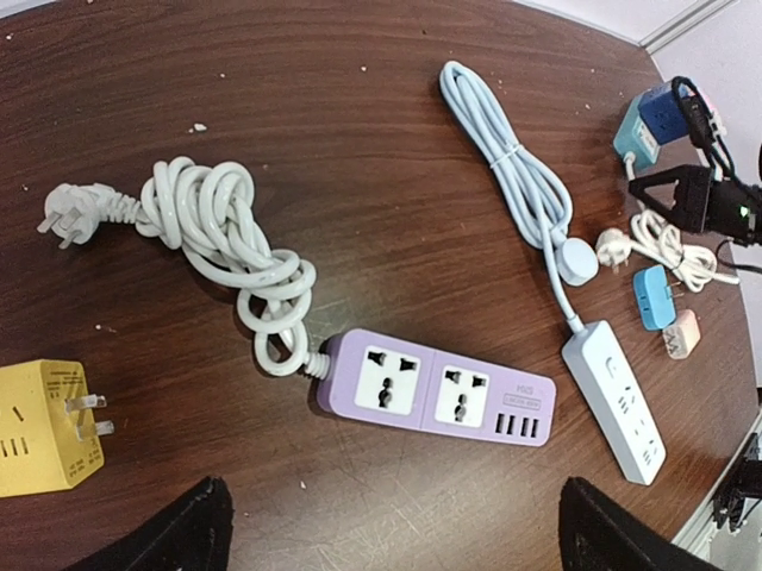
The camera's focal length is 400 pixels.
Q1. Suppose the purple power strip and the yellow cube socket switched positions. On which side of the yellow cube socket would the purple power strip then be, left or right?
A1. left

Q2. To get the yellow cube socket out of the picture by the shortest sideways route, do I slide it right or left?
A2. left

